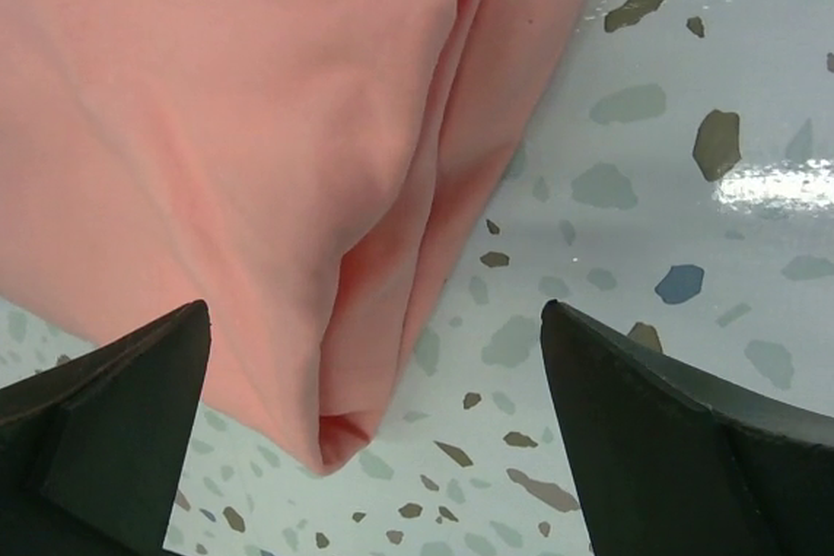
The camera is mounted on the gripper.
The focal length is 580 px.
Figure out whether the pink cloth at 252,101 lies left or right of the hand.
I'd say left.
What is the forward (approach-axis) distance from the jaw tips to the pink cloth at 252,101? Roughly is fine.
Roughly 0.06 m.
